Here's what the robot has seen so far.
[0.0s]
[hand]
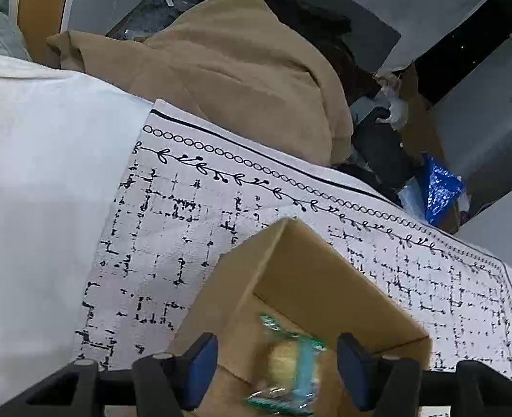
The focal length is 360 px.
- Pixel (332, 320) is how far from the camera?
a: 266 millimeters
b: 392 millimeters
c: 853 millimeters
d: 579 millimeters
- a
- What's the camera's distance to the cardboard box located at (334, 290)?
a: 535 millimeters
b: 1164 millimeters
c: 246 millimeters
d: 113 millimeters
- c
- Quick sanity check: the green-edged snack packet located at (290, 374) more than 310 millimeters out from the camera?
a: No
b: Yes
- a
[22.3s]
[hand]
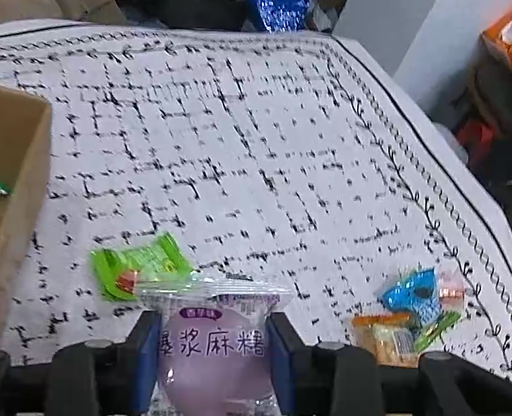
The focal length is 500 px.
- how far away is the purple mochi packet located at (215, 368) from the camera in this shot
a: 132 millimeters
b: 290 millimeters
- a
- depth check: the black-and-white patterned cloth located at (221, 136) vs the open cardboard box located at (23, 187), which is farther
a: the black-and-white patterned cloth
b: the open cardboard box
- a
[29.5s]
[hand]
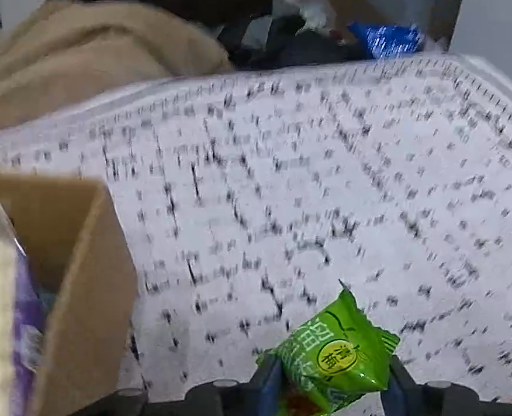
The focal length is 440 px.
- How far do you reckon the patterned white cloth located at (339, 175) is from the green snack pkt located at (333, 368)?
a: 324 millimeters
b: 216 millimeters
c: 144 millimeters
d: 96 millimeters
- b
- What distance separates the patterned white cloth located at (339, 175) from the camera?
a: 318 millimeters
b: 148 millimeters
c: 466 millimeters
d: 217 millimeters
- a
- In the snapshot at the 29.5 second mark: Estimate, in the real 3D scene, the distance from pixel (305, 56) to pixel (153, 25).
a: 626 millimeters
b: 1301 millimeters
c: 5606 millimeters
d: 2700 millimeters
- a
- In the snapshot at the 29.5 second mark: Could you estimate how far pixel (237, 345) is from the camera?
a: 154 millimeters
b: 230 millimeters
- b
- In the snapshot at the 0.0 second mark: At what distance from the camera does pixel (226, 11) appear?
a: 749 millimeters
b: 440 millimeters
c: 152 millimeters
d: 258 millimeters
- a
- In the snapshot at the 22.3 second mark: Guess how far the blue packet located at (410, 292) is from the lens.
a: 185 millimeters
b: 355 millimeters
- b
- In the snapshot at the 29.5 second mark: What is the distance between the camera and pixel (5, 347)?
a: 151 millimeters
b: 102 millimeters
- a
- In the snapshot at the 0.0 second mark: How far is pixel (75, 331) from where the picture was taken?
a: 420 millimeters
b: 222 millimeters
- b
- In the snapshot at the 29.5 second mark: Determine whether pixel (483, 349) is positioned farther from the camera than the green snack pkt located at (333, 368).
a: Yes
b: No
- a
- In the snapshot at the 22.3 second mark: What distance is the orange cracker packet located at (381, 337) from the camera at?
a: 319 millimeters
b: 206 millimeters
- a
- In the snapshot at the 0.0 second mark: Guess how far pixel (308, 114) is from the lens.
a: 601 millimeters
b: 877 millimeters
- a
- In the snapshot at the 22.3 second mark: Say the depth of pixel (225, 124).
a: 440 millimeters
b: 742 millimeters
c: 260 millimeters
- a
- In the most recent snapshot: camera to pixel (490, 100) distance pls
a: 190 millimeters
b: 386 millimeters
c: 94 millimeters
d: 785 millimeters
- b
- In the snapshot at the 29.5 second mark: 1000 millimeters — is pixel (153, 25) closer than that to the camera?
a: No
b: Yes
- b
